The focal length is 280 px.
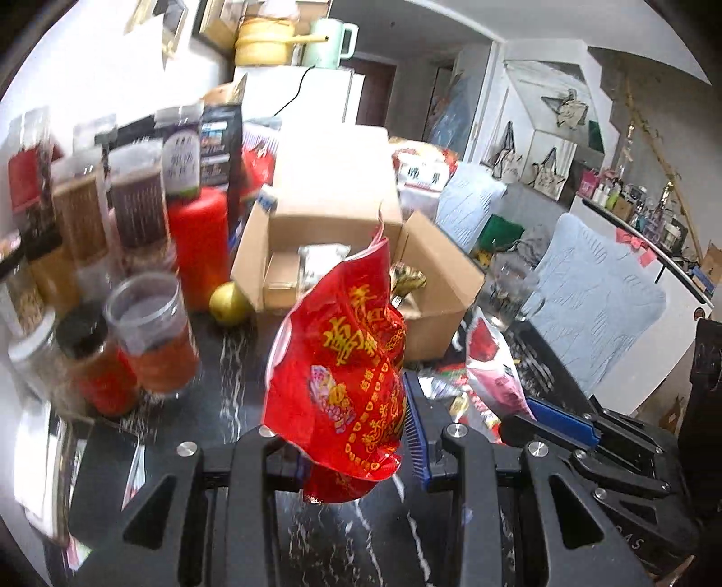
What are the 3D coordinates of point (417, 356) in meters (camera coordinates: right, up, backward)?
(0.072, -0.064, -0.338)

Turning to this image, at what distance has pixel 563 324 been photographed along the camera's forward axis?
0.627 m

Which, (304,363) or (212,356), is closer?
(304,363)

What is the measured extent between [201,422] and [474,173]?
948mm

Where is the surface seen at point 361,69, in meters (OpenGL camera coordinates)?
(0.025, 3.142, -2.705)

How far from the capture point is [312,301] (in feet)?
0.273

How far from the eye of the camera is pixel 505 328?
1.387 feet

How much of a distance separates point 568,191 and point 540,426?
2.960m

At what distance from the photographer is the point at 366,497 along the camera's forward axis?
20.3cm

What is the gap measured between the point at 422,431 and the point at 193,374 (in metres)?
0.257

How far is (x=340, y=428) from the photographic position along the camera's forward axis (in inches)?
3.38

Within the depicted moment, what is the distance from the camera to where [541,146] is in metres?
1.769

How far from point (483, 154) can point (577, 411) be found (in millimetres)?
2048

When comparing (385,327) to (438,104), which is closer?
(385,327)

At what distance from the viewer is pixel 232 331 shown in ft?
1.075

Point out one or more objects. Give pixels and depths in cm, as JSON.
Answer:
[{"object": "red canister", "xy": [199, 244], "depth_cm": 28.3}, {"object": "red snack bag", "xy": [348, 361], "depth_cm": 9.0}, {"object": "yellow-green fruit", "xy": [228, 303], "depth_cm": 30.5}, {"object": "dark marble table", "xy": [244, 361], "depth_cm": 29.6}, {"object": "open cardboard box", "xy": [429, 334], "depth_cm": 31.2}]

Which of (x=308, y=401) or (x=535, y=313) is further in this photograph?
(x=535, y=313)

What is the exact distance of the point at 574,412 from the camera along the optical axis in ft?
0.997
